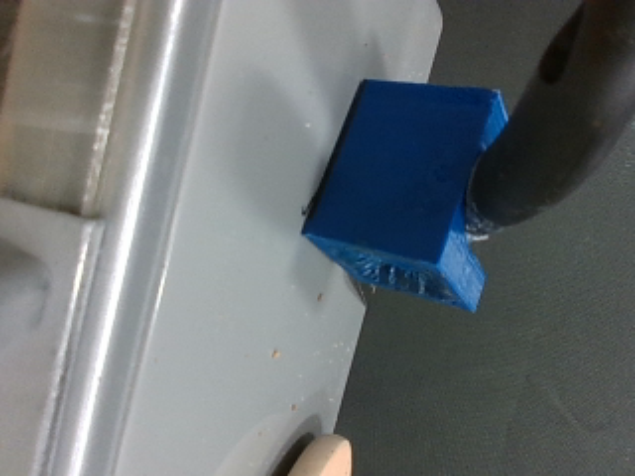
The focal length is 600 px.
the surface at (38, 123) range from camera (centimetres):
9.4
front-most of the surface at (122, 288), the surface at (381, 387):
surface at (122, 288)
camera range to the surface at (292, 104) (centimetres):
13.4
camera depth of the surface at (395, 50) (centimetres):
19.3
more remote of the surface at (401, 54) and the surface at (423, 336):
surface at (423, 336)
true distance the surface at (122, 288) to the surface at (423, 336) (centimetres):
33.3
